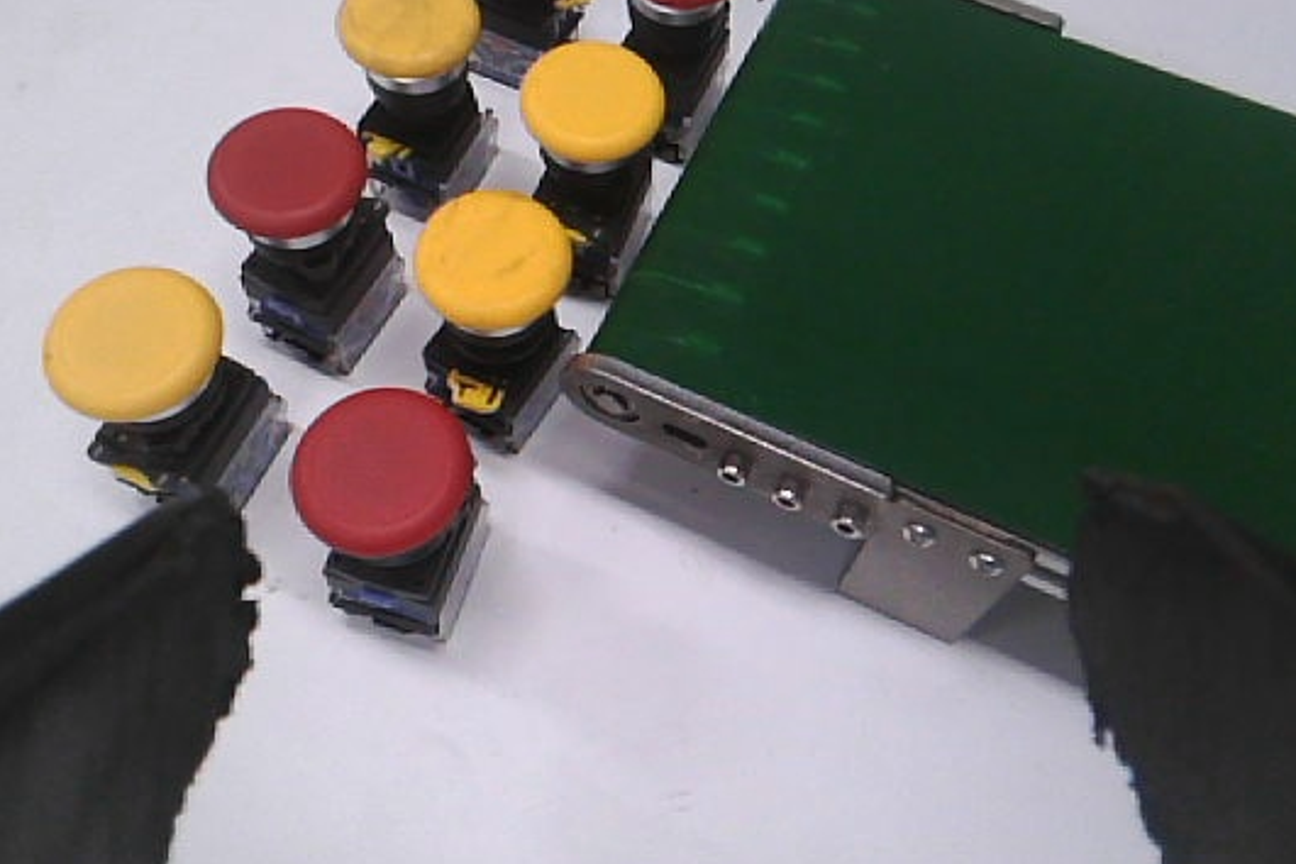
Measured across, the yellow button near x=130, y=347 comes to 0.037 m.
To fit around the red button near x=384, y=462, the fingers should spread 0.037 m.
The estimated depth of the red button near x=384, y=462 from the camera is 0.258 m.
